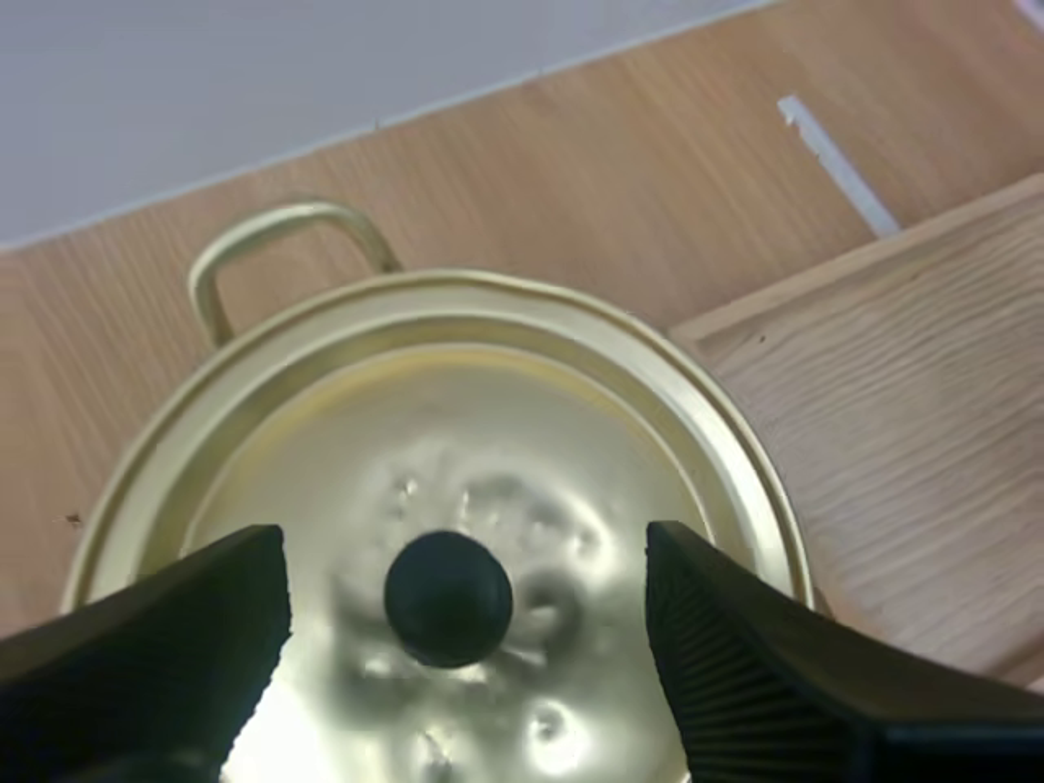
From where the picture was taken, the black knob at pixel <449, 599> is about 123 mm away.
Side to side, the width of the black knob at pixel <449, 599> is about 25 mm.
